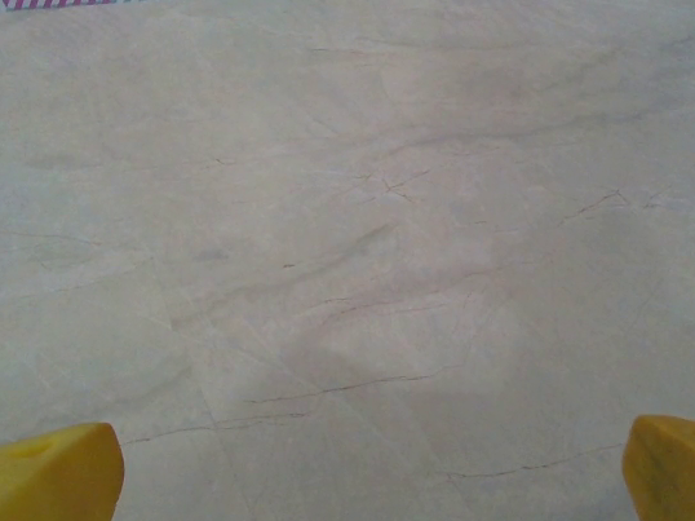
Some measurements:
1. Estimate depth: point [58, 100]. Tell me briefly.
Close to 305 mm.
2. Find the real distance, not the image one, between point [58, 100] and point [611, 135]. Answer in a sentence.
That's roughly 309 mm.
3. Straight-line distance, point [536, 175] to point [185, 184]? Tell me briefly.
Straight line: 165 mm.
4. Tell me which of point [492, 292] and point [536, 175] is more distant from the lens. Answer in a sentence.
Point [536, 175], it's more distant.
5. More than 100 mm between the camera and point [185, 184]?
yes
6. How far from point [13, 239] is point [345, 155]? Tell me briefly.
157 mm or so.
